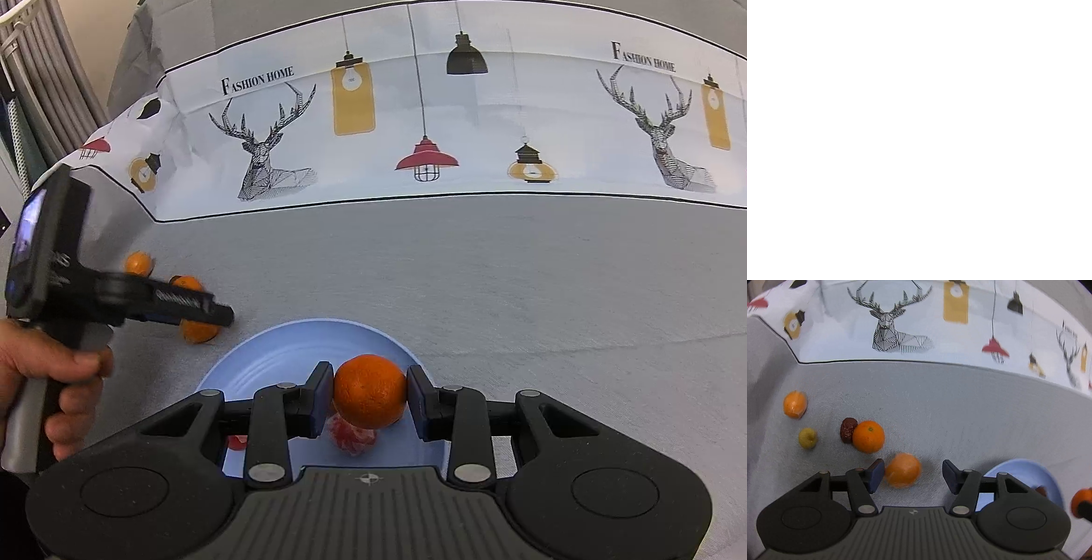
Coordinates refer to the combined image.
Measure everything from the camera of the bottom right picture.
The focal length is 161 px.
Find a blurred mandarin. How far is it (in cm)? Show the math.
Pixel: (902, 469)
Opposite edges: (891, 486), (914, 456)
Size in the image = sqrt((914 - 891)^2 + (486 - 456)^2) = 38 px
True size: about 3.7 cm
Depth = focal length * true size / size in the image = 161 * 3.7 / 38 = 15.7 cm
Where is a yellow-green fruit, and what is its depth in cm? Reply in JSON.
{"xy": [807, 437], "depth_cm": 16.4}
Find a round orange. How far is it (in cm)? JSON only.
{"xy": [868, 436], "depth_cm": 16.7}
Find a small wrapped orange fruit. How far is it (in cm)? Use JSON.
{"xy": [794, 406], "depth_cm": 17.6}
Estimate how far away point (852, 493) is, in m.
0.07
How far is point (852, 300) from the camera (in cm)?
26.5
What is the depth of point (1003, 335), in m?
0.31
